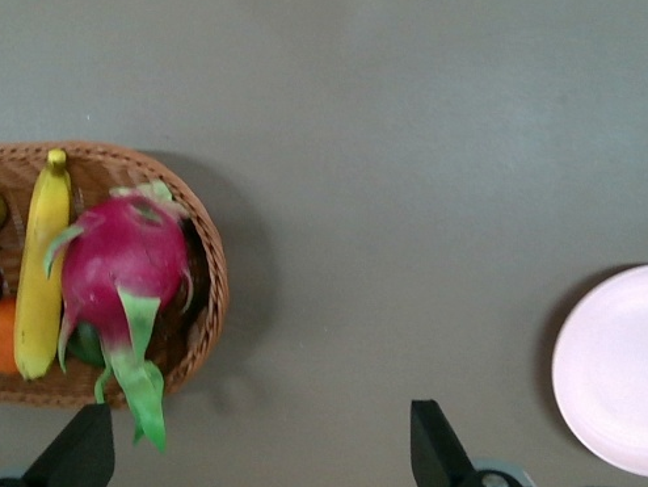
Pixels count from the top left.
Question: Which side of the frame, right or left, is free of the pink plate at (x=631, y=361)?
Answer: left

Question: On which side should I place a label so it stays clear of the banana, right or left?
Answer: right

